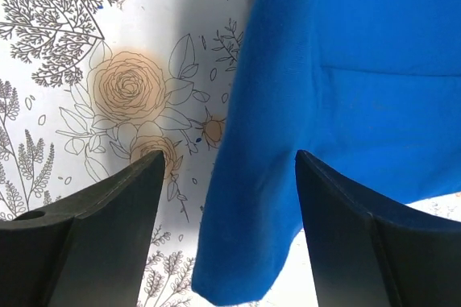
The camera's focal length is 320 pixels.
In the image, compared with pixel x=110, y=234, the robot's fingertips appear higher.
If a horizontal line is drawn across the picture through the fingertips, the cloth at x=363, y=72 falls above it.
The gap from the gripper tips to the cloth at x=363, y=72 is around 119 mm.
